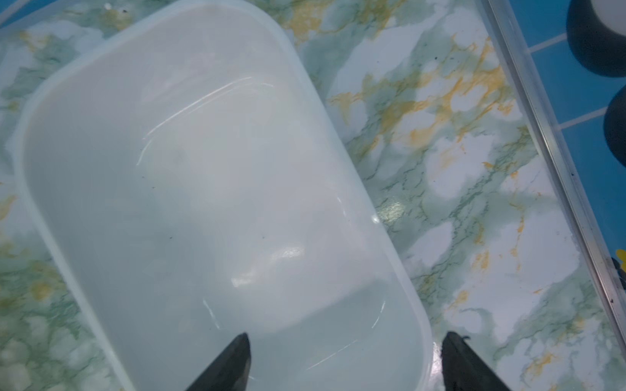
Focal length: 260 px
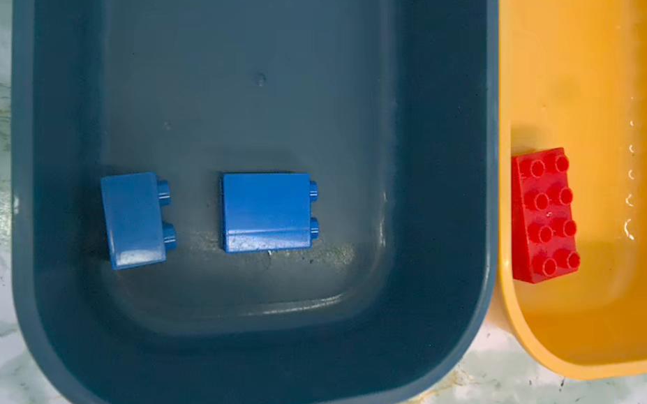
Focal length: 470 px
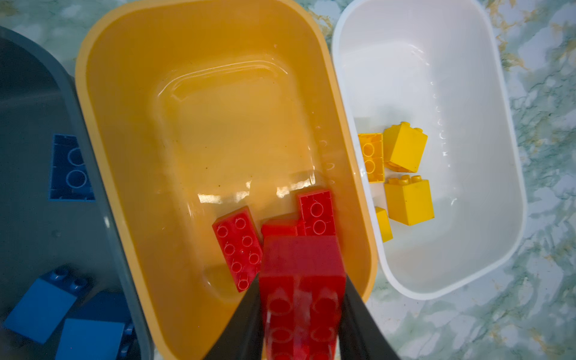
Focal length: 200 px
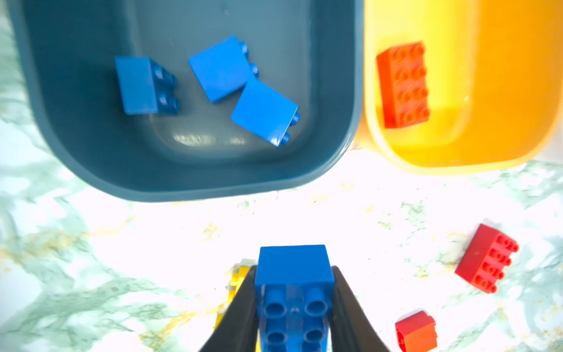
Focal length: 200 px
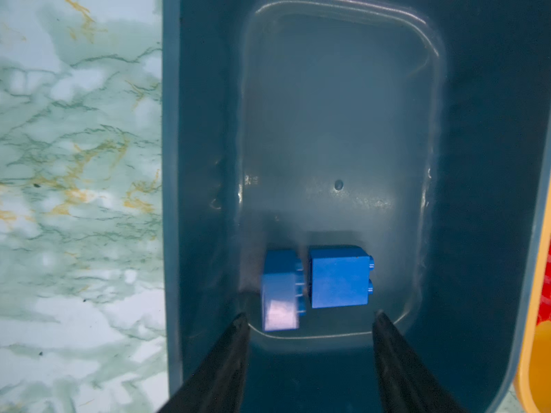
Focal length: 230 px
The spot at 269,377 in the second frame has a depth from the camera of 7 inches.
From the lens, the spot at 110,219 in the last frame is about 6 inches away.
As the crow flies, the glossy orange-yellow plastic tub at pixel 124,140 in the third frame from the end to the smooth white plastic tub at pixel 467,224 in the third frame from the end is 13 inches.
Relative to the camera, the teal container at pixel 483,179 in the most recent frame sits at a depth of 5 inches.
